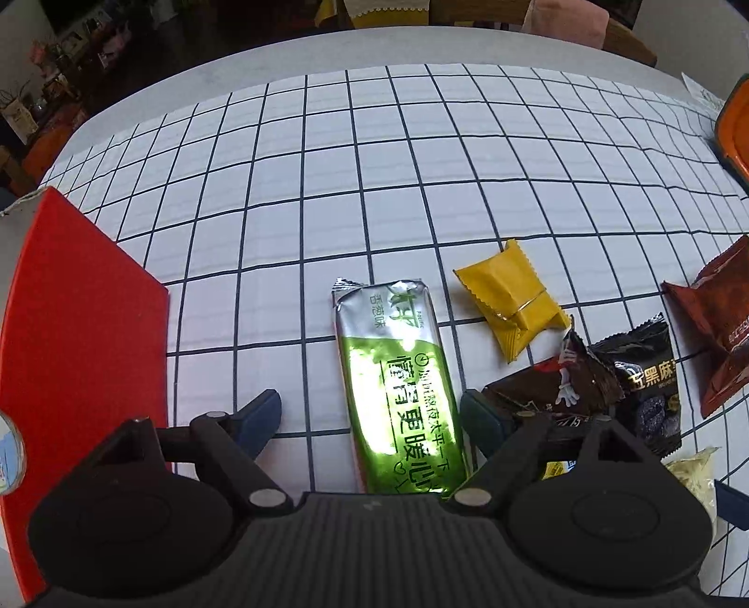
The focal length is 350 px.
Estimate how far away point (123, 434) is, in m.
0.074
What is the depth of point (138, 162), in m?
0.249
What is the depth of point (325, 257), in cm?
19.4
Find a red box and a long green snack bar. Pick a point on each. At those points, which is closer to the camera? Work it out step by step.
Red box: pixel (80, 336), depth ≈ 10.7 cm
Long green snack bar: pixel (397, 384), depth ≈ 14.5 cm
Comparison: 10.7 < 14.5
Closer: red box
